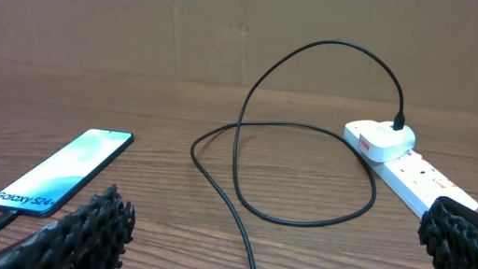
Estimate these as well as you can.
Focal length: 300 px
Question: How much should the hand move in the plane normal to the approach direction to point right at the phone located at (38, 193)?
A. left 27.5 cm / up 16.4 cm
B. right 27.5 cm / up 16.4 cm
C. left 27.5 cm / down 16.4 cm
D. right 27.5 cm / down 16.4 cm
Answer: C

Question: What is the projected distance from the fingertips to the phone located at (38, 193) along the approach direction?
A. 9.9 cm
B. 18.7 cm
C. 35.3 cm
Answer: B

